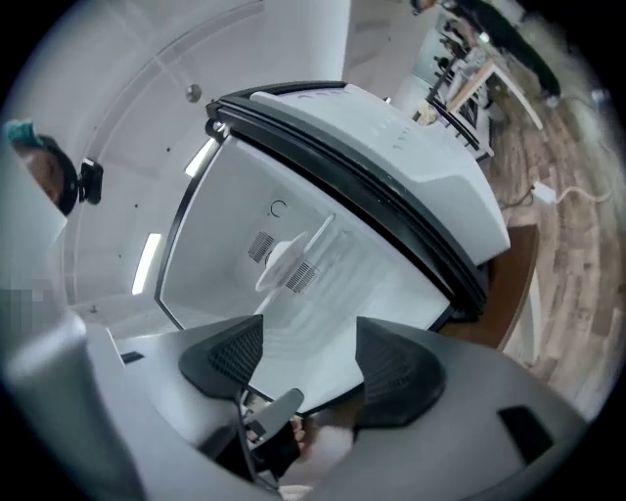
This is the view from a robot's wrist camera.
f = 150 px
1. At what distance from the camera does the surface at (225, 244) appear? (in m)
roughly 0.343 meters
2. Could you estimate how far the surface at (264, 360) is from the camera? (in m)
roughly 0.299 meters
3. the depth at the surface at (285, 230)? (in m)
roughly 0.397 meters
